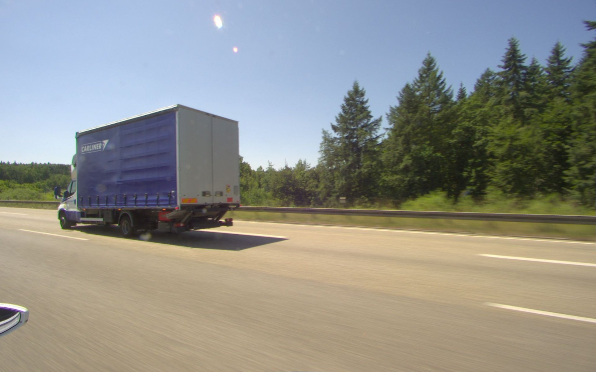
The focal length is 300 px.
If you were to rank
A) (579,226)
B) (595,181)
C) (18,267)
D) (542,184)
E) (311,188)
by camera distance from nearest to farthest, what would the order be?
1. (18,267)
2. (579,226)
3. (595,181)
4. (542,184)
5. (311,188)

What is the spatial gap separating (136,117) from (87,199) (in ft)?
15.8

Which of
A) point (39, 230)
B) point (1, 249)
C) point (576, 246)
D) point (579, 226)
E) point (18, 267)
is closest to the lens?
point (18, 267)

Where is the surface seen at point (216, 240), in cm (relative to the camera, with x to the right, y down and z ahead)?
(-263, 149, 975)

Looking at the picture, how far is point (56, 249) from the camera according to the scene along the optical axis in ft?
26.5

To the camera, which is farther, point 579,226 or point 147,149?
point 579,226

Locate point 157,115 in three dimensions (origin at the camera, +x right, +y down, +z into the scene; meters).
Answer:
(-4.42, -2.29, 9.54)

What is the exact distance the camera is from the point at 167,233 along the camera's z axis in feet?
36.6

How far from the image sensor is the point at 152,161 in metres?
9.62

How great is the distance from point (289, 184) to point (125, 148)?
179ft

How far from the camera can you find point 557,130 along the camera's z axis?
146 ft

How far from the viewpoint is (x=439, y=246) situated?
29.0 feet

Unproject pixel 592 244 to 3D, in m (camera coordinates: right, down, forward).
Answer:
(8.93, 1.56, 9.27)

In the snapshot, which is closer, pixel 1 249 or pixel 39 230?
pixel 1 249

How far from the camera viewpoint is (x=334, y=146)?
176ft

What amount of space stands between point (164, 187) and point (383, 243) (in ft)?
22.3

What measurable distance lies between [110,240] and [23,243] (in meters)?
2.29

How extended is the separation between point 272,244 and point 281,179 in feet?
182

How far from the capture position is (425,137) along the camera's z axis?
46.1 meters

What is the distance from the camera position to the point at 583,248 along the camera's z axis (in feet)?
28.1

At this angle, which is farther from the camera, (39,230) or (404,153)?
(404,153)

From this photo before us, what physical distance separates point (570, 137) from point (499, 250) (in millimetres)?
49230

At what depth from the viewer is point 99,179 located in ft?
36.8
